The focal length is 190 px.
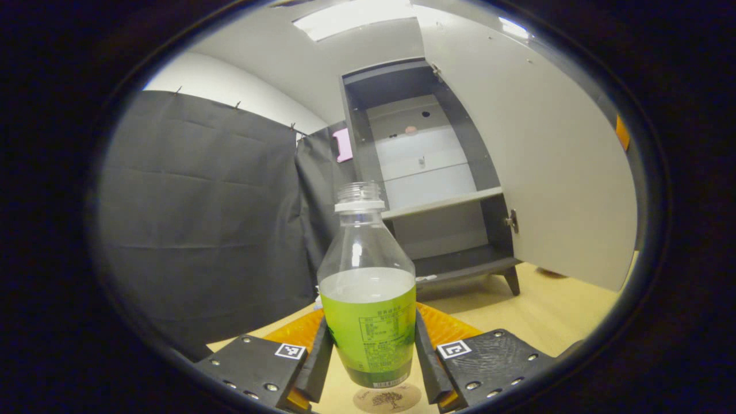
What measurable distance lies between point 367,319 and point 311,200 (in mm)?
1259

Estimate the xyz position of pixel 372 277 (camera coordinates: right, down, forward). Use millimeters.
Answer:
(3, 41, 93)

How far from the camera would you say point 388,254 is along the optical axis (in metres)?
0.10

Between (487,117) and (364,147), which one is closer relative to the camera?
(487,117)

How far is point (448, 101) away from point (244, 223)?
48.89 inches

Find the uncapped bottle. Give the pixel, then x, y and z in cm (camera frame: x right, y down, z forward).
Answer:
[368,299], at (0.1, 5.4, 8.6)

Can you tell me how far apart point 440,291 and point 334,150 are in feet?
4.25

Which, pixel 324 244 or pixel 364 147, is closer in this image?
pixel 364 147

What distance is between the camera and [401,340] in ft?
0.29

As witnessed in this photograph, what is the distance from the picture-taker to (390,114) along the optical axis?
81.7 centimetres

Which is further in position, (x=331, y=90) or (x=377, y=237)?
(x=331, y=90)

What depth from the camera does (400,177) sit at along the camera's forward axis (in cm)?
77.2

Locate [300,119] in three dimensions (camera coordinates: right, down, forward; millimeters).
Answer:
(-944, -1455, 2207)

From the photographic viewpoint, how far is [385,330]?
0.08m

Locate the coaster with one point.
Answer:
(388,398)

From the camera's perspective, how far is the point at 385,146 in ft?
2.65

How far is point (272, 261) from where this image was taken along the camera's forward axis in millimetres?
971

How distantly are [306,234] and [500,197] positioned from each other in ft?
3.72

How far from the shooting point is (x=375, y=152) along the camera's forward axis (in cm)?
77.1
